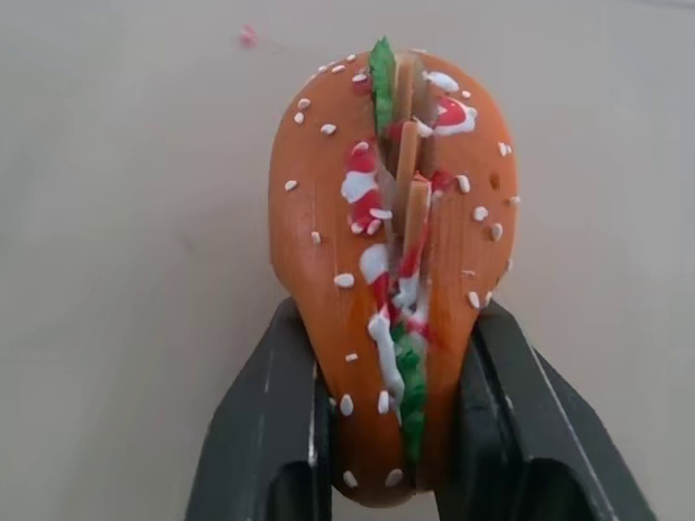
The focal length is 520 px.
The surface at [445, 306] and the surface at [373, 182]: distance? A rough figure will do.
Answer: approximately 2 centimeters
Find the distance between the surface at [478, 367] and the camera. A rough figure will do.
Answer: approximately 7 centimeters
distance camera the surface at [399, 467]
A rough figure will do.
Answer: approximately 7 centimeters
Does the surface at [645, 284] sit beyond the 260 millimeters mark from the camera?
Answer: no
